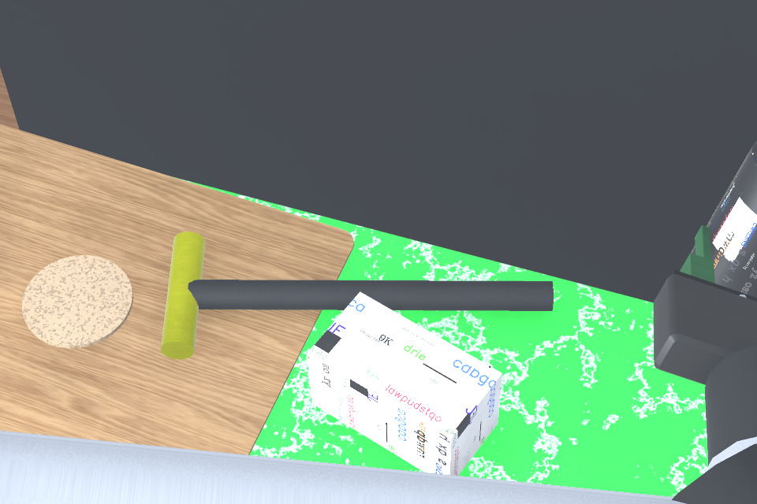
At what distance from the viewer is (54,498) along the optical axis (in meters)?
0.701

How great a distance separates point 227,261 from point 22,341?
0.597 feet

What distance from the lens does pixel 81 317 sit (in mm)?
1285

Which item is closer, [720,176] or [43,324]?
[43,324]

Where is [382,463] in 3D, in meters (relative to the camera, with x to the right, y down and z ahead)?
(0.003, 0.164, 1.208)

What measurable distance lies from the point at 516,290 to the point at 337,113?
22.75 inches

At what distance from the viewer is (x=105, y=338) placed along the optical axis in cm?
127.6

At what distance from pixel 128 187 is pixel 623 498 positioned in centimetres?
72.3

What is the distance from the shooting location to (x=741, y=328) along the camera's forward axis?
0.907 meters

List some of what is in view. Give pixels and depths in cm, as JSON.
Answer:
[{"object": "hammer", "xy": [322, 294], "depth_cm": 127.1}, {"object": "box", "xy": [404, 387], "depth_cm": 115.9}]

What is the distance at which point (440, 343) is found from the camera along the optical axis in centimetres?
118.2

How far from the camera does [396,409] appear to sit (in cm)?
115.5

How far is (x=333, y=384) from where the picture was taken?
1191 millimetres

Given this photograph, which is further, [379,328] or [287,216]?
[287,216]

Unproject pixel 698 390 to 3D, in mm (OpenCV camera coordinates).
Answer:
(255, 110, 1242)

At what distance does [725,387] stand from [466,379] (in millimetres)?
324

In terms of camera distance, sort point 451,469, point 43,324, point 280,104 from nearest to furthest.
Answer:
point 451,469
point 43,324
point 280,104

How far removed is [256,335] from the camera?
4.188 ft
